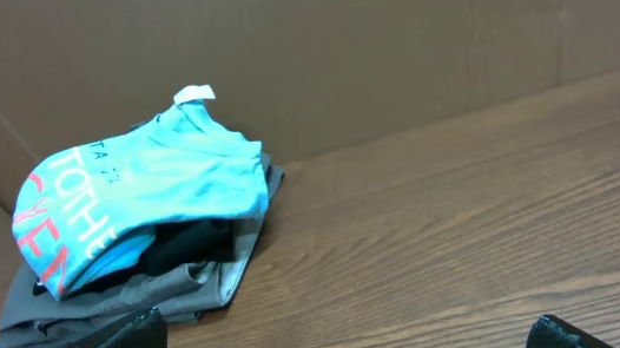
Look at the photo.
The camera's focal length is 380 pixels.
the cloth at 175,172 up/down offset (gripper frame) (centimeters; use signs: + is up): -8
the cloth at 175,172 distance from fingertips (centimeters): 35
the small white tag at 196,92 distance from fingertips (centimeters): 44
